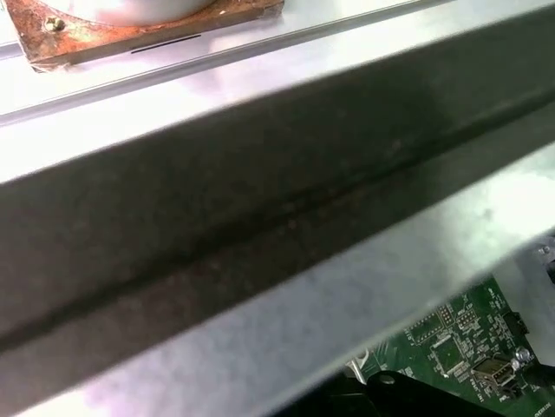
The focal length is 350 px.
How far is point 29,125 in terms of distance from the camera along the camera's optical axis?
182 millimetres

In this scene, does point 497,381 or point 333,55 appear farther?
point 333,55

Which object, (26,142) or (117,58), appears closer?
(26,142)

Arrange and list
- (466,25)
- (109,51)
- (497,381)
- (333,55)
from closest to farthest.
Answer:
(497,381), (109,51), (333,55), (466,25)

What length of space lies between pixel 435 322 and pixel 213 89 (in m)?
0.185

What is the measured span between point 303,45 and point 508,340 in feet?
0.719

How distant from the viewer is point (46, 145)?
0.594 ft

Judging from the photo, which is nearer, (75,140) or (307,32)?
(75,140)

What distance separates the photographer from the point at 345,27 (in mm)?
240

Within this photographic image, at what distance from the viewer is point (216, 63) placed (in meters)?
0.214

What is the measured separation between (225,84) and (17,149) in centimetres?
11.8

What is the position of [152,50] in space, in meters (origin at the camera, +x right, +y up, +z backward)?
(-0.075, 0.097, -0.206)

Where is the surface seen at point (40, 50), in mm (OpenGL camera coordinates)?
(-127, 87, -184)

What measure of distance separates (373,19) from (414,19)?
0.112ft

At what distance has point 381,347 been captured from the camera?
17.6cm

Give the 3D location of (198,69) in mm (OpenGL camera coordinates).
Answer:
(-48, 88, -210)

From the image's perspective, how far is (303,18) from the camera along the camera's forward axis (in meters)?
0.235

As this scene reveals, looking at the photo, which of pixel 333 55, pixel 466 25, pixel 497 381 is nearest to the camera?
pixel 497 381

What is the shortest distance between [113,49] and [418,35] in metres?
0.210

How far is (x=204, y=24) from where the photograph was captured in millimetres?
213

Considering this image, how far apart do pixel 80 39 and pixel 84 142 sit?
59mm

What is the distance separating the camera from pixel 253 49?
8.71 inches

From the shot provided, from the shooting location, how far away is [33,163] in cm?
17.8
